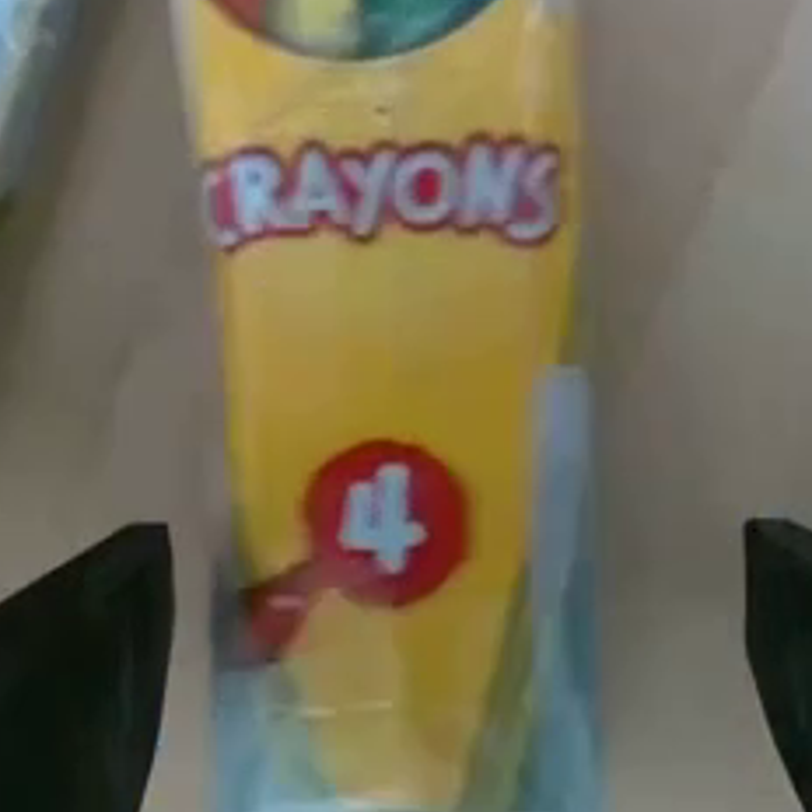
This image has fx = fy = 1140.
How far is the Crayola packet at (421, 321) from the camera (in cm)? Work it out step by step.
True size ≈ 2.7 cm
Edges: (223, 331), (573, 315)
Apparent size = √((573 − 223)² + (331 − 315)²) = 350 px
Distance = focal length × true size ÷ apparent size = 1140 × 2.7 ÷ 350 = 8.8 cm
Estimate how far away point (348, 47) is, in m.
0.086
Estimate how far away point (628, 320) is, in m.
0.104
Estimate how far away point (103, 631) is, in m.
0.084
